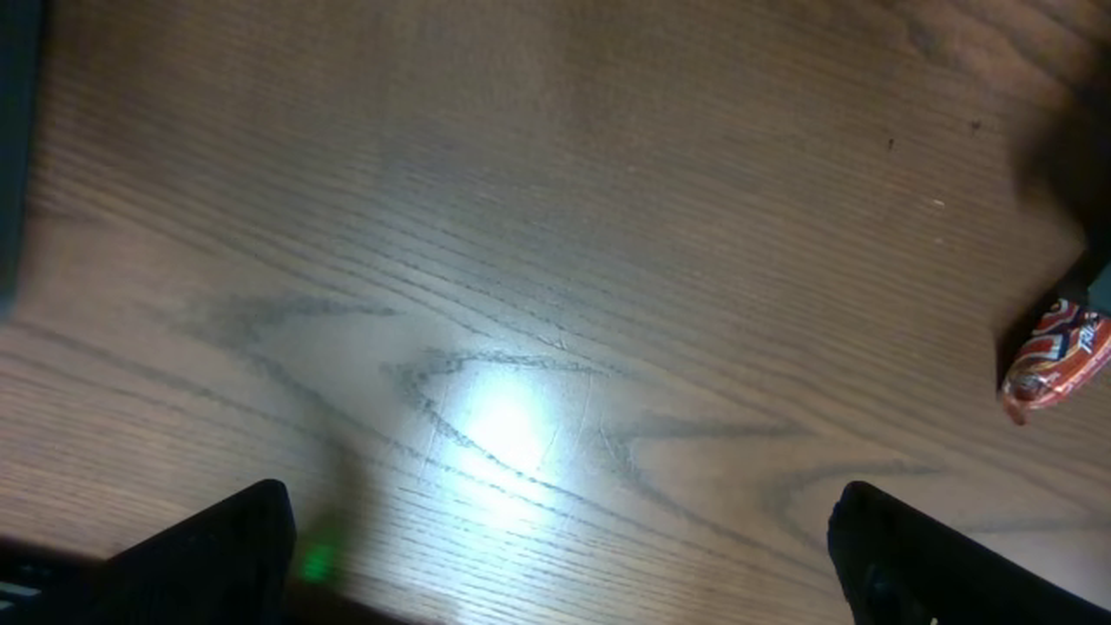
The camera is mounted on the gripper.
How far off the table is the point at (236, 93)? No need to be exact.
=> Measured up from the table, the point at (236, 93) is at 0 cm.
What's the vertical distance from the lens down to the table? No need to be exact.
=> The lens's height over the table is 26 cm.
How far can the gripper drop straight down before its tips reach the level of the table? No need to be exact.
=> To bring its tips level with the table, the hand must descend 18 cm.
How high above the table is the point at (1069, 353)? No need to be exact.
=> The point at (1069, 353) is 2 cm above the table.
